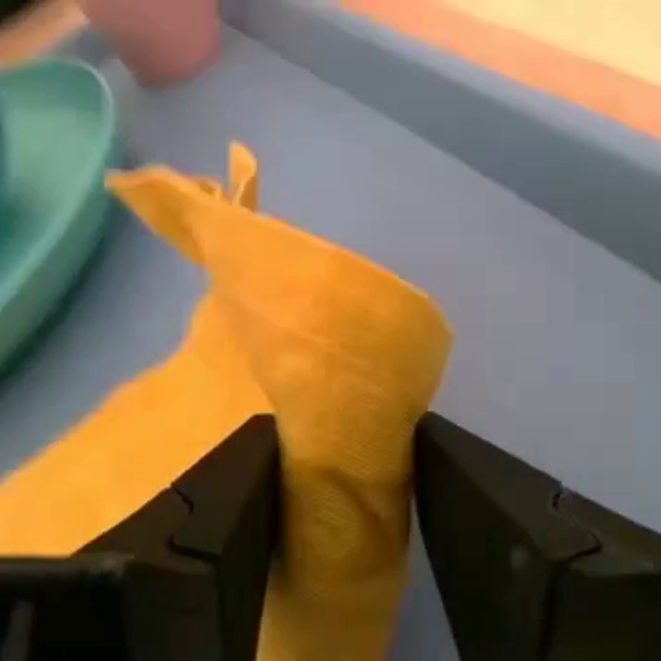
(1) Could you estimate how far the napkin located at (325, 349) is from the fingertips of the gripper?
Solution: Around 0.024 metres to the napkin located at (325, 349).
